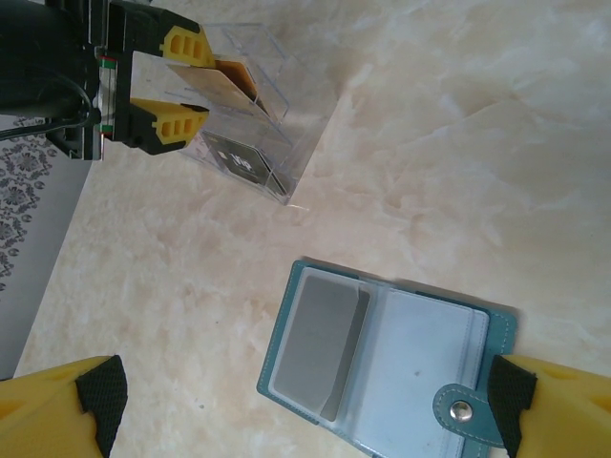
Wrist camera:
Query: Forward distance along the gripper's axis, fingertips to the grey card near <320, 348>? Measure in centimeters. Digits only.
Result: 12.9
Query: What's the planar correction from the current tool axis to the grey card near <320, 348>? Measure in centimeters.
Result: right by 1.0, down by 11.1
